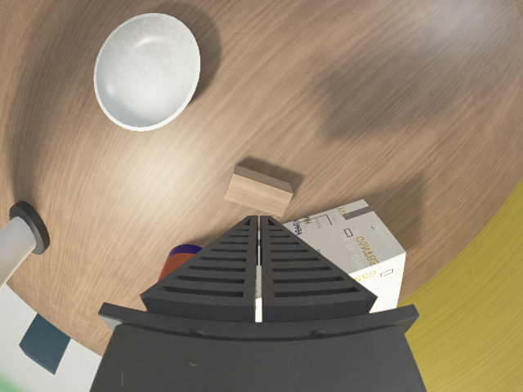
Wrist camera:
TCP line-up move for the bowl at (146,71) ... Left by 0.09 meters, up by 0.09 meters.
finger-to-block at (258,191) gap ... 0.07 meters.
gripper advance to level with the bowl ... 0.08 meters.
